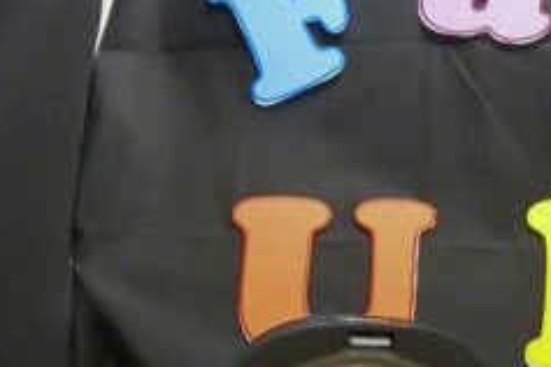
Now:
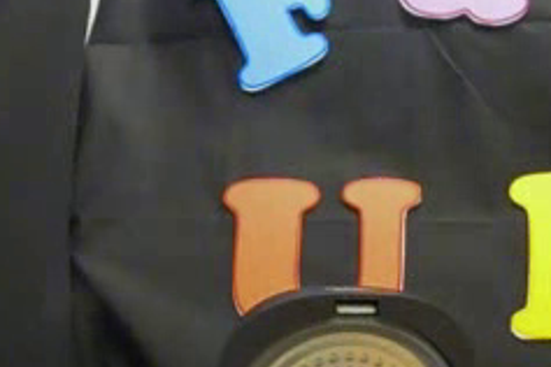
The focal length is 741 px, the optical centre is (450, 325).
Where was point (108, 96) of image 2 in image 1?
[116, 105]
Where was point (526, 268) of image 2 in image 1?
[542, 296]
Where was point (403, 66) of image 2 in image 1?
[420, 83]
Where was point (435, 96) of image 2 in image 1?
[453, 115]
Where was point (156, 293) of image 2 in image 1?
[159, 311]
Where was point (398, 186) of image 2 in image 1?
[412, 208]
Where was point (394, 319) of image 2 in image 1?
[409, 352]
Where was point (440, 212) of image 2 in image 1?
[454, 236]
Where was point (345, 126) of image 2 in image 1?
[359, 144]
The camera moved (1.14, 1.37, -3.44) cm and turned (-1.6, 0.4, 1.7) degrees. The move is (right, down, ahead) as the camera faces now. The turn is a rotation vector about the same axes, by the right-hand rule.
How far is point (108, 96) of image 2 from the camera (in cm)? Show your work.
Same point in image 1: (116, 105)
Lens distortion: too large to triangulate
Depth by eye ≈ 116.3 cm
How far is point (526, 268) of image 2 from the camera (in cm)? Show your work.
Same point in image 1: (542, 296)
Lens distortion: too large to triangulate
Depth by eye ≈ 121.0 cm
